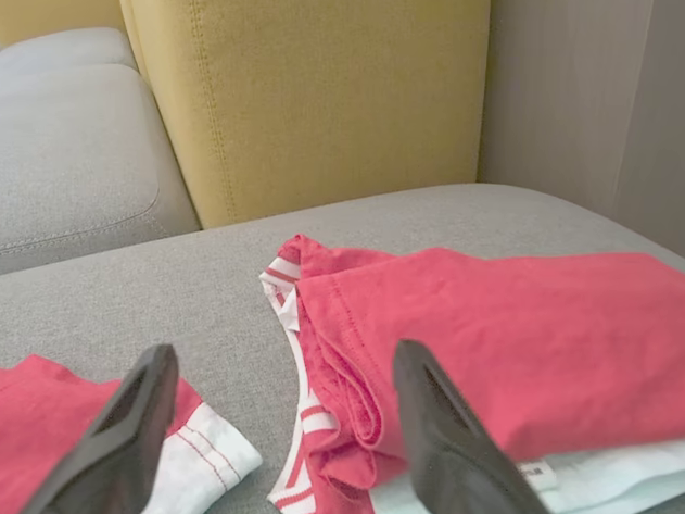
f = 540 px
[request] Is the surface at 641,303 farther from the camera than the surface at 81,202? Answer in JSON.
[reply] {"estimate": false}
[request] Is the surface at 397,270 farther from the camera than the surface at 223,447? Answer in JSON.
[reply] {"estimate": true}
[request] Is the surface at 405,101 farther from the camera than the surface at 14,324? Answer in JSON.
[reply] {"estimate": true}
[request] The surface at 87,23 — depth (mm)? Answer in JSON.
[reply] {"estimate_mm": 2461}
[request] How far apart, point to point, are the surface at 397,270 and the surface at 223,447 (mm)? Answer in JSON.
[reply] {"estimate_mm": 111}
